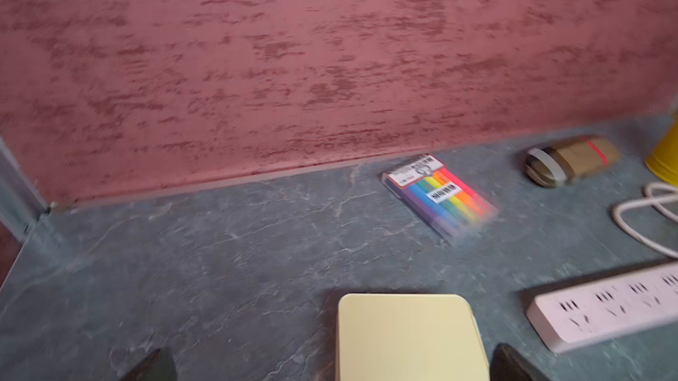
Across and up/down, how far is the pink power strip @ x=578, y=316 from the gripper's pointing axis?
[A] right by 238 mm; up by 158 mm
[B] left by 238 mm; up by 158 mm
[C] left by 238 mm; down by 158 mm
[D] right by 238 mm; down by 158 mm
[D] right by 238 mm; down by 158 mm
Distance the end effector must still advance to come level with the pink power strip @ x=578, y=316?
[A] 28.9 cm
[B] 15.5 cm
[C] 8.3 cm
[B] 15.5 cm
